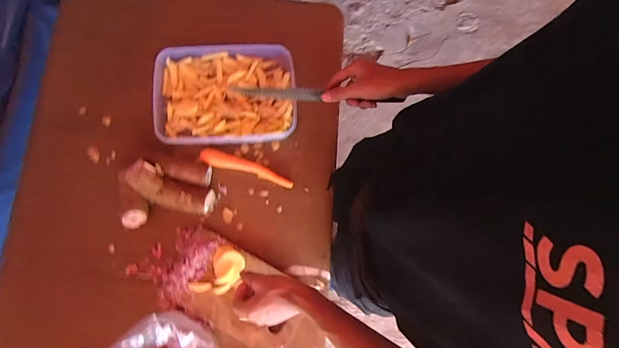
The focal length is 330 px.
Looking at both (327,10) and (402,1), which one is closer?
(327,10)

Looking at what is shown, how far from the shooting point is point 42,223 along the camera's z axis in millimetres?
643

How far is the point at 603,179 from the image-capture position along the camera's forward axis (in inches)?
10.93

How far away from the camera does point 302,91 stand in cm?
56.6

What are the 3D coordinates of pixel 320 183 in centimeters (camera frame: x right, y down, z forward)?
(2.1, 2.0, 67.5)

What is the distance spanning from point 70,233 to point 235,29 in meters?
0.518

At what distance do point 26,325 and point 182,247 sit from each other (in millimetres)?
289

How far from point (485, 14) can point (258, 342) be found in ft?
5.984

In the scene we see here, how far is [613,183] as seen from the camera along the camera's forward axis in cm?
27.4

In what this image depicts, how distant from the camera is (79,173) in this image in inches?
25.99

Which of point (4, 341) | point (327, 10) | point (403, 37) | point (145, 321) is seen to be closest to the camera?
point (145, 321)

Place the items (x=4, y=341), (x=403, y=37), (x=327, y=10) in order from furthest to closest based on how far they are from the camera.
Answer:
(x=403, y=37), (x=327, y=10), (x=4, y=341)

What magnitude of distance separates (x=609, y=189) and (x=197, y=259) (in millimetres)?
574

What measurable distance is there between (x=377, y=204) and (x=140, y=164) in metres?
0.430

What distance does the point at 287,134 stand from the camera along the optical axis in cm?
66.0

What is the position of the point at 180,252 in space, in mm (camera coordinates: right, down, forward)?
(-244, 149, 629)

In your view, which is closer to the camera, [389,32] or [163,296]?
[163,296]

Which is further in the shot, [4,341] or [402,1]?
[402,1]

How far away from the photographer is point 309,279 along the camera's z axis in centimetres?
63.5

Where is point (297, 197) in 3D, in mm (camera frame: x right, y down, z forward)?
(-24, 46, 667)

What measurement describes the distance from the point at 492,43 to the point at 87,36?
1694mm

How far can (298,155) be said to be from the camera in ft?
2.234

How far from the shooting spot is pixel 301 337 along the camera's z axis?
24.04 inches
